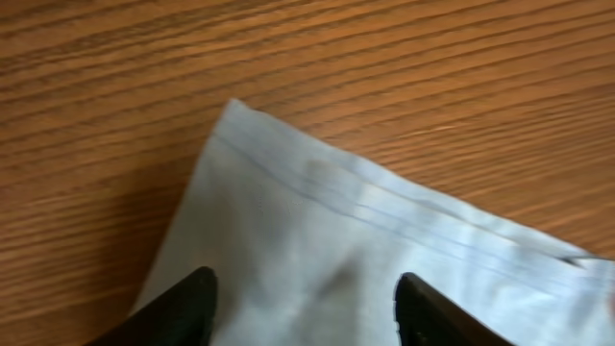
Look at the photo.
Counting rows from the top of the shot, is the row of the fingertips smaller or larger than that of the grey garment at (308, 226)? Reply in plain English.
The row number is larger for the fingertips.
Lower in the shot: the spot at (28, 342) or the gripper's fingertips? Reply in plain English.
In the shot, the spot at (28, 342) appears lower than the gripper's fingertips.
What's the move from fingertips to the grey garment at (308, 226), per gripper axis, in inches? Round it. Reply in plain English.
Roughly 0 inches right, 0 inches up and 1 inch forward.
